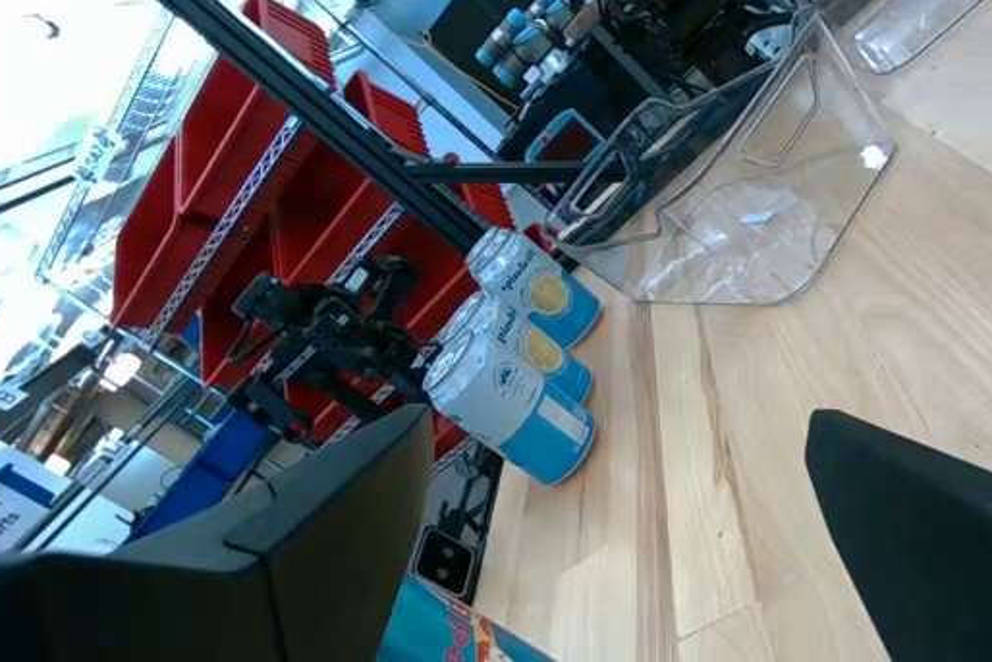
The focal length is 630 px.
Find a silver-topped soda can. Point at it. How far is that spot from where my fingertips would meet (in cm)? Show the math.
Where the fingertips would meet: at (624, 424), depth ≈ 10.9 cm
Silver-topped soda can: at (495, 394), depth ≈ 42.8 cm
Forward = object depth - fingertip depth = 42.8 - 10.9 = 31.9 cm
Right of the fingertips ≈ -5.7 cm
Down from the fingertips ≈ 3.4 cm
Total distance = sqrt(forward^2 + right^2 + down^2) = sqrt(31.9^2 + (-5.7)^2 + 3.4^2) = 32.6 cm
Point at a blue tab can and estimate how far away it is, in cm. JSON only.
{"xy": [516, 273], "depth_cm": 58.4}
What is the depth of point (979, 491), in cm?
7.4
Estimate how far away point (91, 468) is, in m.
3.130
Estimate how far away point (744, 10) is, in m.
0.647
